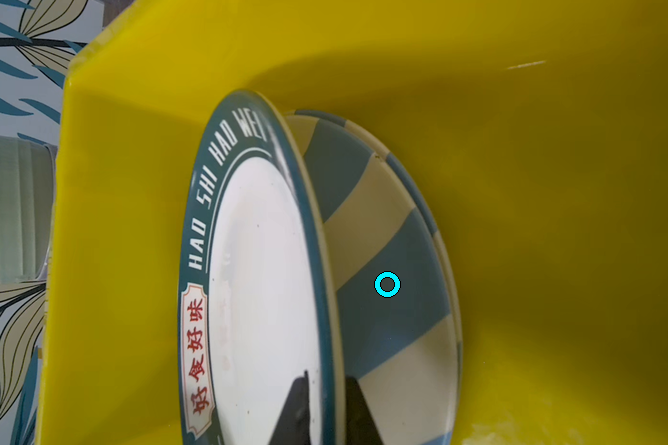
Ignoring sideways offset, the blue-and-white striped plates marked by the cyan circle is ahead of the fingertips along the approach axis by 4.4 cm.
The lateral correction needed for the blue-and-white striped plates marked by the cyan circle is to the right.
